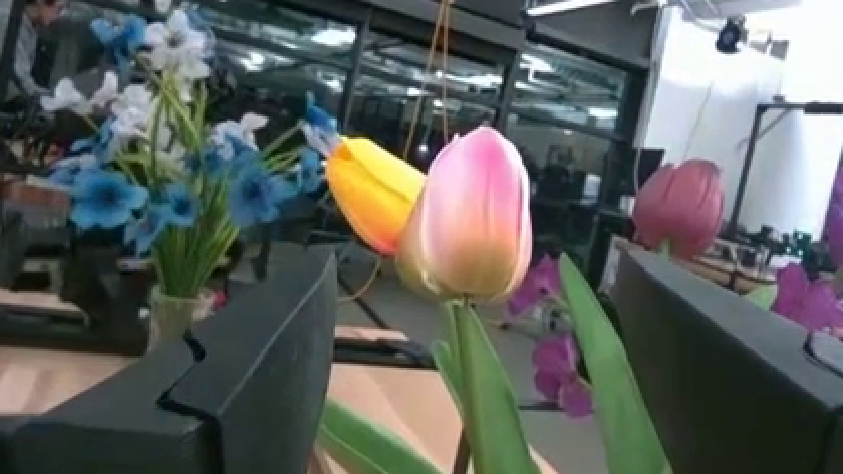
If the orange-yellow tulip at (376, 181) were pushed to the vase at (179, 308), would it move closer to the viewer or farther from the viewer?
farther
With the orange-yellow tulip at (376, 181) as the goal, is the required motion of the vase at (179, 308) to the left or to the right in the image?
right
Where the vase at (179, 308) currently is, that's where the pink tulip at (464, 250) should go; what's the move in the camera's left/right, up/down and forward/back directions?
left by 193 mm, down by 79 mm, forward by 309 mm
Should the vase at (179, 308) go down or up in the frame in order to reach the orange-yellow tulip at (376, 181)?
up
